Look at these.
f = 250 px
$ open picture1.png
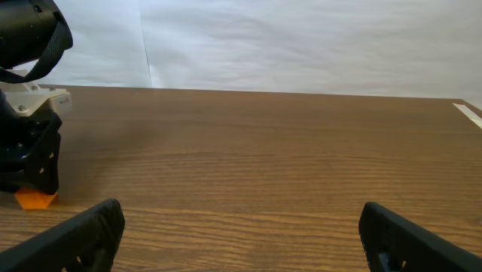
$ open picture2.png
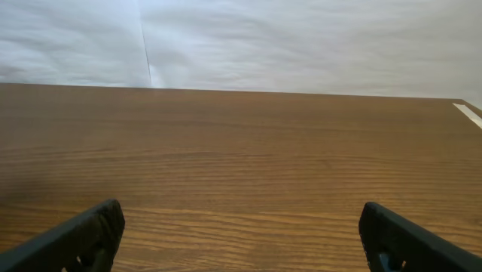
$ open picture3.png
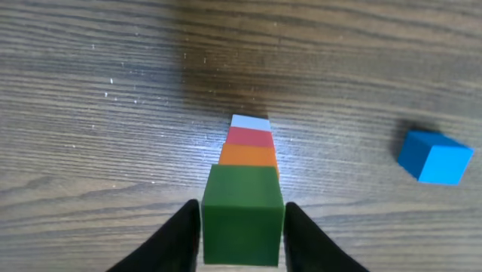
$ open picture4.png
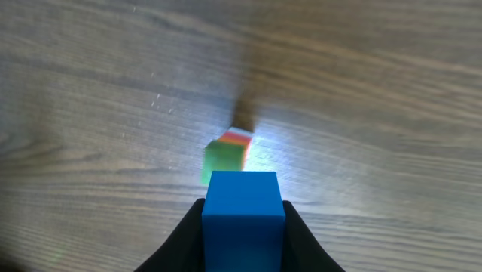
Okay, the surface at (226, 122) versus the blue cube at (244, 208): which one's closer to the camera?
the blue cube at (244, 208)

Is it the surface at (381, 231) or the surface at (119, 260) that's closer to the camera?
the surface at (381, 231)

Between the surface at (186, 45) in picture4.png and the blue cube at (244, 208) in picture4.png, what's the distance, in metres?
approximately 0.217 m

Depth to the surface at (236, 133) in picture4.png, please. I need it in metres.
approximately 0.250 m

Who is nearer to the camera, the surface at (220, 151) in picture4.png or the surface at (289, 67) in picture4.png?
the surface at (220, 151) in picture4.png

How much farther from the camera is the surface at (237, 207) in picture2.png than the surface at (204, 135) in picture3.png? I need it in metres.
0.139 m

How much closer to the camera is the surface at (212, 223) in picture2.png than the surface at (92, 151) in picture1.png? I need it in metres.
0.114 m

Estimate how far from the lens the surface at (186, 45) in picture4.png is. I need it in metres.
approximately 0.253 m

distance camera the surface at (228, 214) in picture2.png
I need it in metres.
approximately 0.309 m

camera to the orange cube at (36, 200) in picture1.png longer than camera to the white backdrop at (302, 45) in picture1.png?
no

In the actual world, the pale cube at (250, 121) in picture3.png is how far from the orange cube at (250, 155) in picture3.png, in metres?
approximately 0.052 m

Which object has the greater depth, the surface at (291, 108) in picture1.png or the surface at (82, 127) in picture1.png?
the surface at (291, 108) in picture1.png

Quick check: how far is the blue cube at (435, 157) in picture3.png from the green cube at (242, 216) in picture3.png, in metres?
approximately 0.141 m

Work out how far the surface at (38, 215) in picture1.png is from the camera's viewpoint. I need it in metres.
approximately 0.298 m

